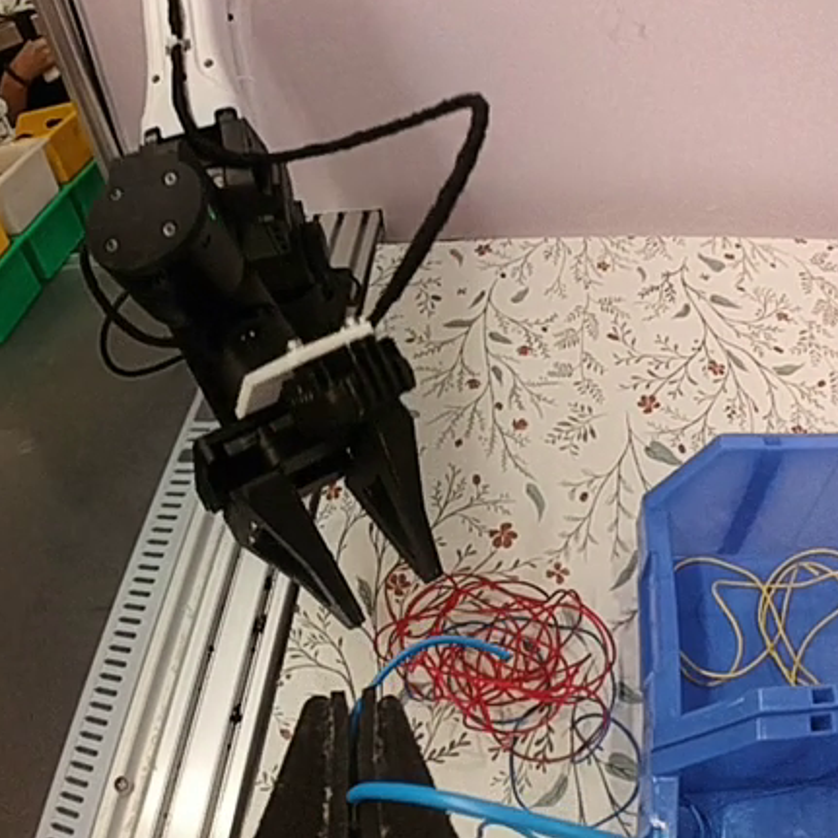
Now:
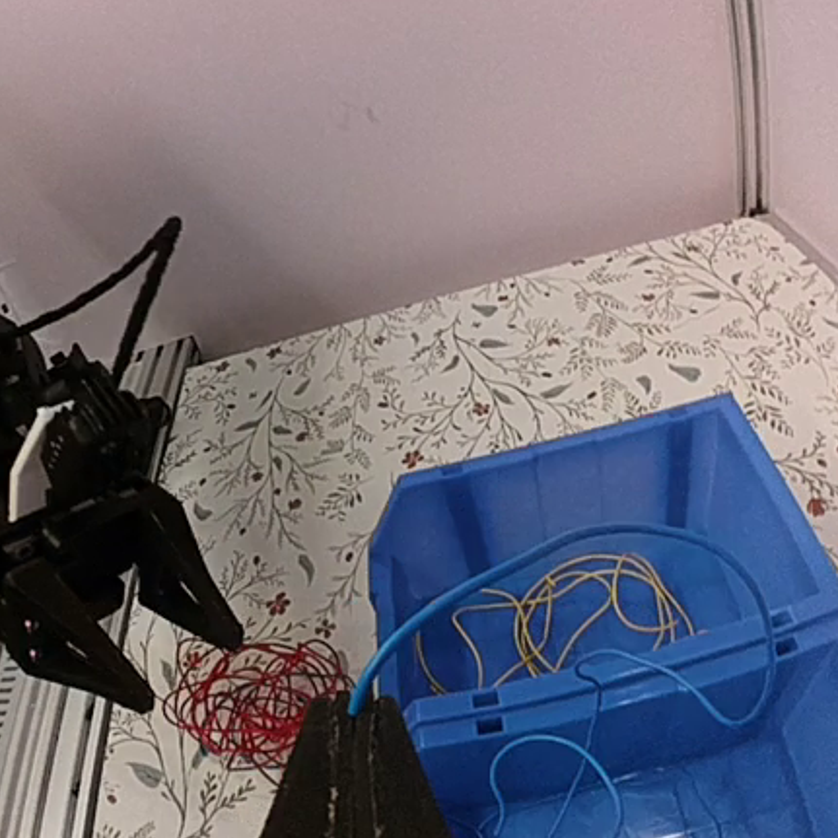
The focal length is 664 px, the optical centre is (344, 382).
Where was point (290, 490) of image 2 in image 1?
[514, 408]
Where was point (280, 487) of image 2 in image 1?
[502, 401]
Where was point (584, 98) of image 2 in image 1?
out of view
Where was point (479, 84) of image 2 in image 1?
[756, 34]
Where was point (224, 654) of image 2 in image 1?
[444, 583]
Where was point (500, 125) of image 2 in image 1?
[762, 81]
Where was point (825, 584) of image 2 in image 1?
out of view
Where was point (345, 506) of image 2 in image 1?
[577, 439]
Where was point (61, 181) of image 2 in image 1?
[281, 10]
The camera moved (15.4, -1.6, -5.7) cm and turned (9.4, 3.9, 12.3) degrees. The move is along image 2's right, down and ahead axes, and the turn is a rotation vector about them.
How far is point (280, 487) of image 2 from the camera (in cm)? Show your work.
Match in image 1: (502, 401)
Lens distortion: small
Without the rotation = (502, 401) rotated by (-9.4, -3.9, -12.3) degrees = (469, 480)
Disparity in x = 469 − 280 = 189 px
Pixels from centre = 469 − 344 = 125 px
Depth = (focal length × move right − pixels from centre × move ahead) / disparity = (664 × 15.4 − 125 × (-5.7)) / 189 = (10225.6 − (-712.5)) / 189 = 10938.1 / 189 = 57.9 cm
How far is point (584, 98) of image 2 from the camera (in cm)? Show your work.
Match in image 1: out of view, so can't triangulate
Depth by eye ≈ 64.4 cm
